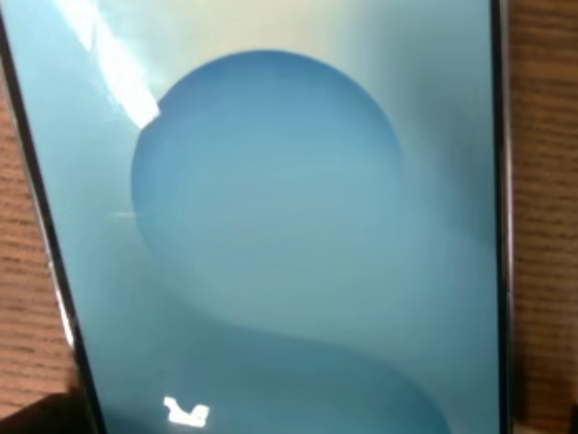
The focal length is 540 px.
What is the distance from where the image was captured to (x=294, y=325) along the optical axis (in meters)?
0.09

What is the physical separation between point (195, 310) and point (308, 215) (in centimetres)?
2.6

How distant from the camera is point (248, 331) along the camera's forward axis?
9.4 centimetres

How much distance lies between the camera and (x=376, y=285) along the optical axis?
91 millimetres

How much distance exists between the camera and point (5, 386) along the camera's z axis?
10.1 cm

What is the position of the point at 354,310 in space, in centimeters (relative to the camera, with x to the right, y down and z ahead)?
(1.1, 1.6, 9.2)

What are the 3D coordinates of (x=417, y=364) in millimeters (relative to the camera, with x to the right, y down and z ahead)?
(23, 26, 94)

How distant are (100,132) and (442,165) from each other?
5.5cm

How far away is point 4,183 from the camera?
0.09m

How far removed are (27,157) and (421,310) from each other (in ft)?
0.23

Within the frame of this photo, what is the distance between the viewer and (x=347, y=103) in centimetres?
8.4

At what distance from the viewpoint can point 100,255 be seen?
93 millimetres

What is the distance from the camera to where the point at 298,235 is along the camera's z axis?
3.52 inches

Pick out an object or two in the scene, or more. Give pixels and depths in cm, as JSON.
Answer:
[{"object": "phone", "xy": [288, 235], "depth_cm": 9.0}]
